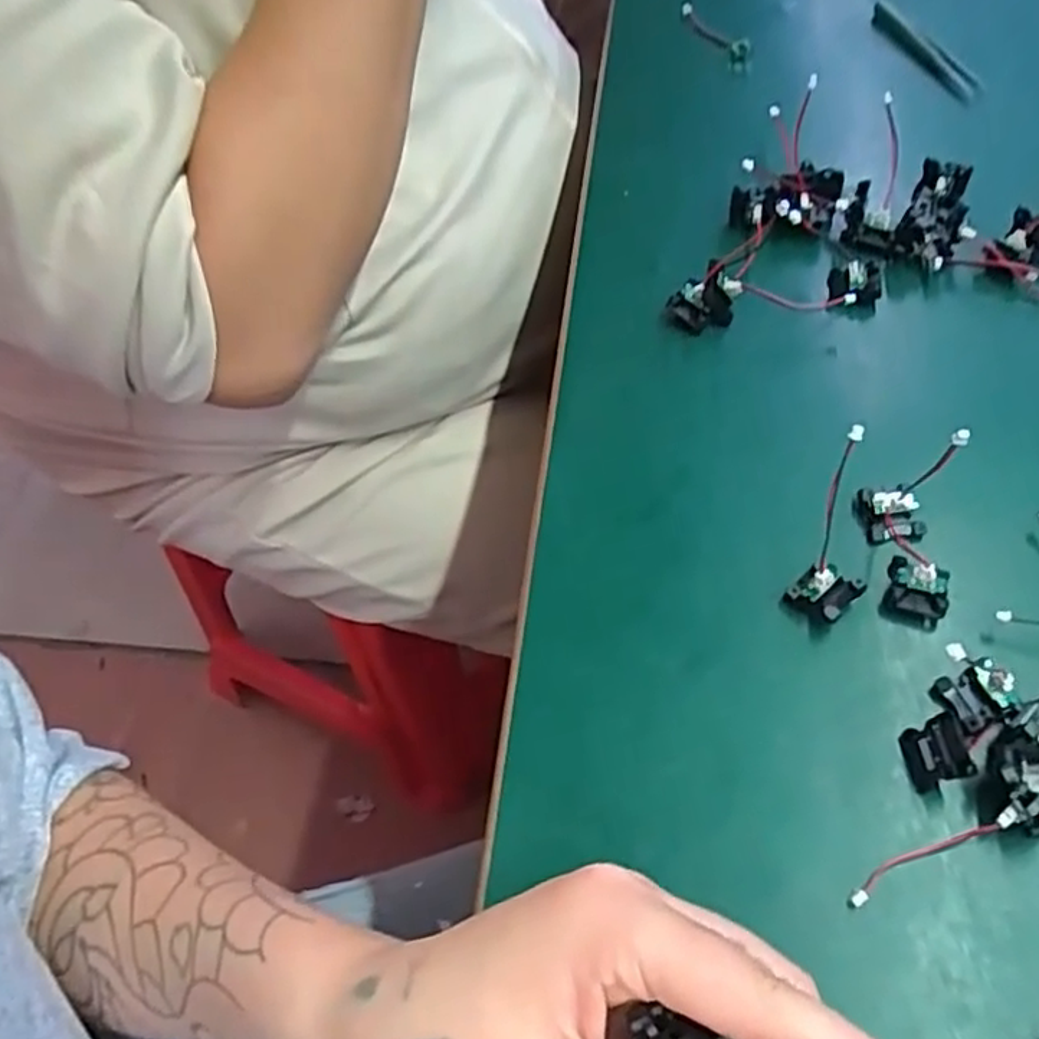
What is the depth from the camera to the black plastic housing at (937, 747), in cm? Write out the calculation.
Opposite edges: (939, 713), (963, 779)
Real span across the view ~ 2.3 cm
Apparent span = sqrt((963 - 939)**2 + (779 - 713)**2) = 70 px
Focal length ~ 870 px
Depth = focal length * real span / apparent span = 870 * 2.3 / 70 = 28.6 cm
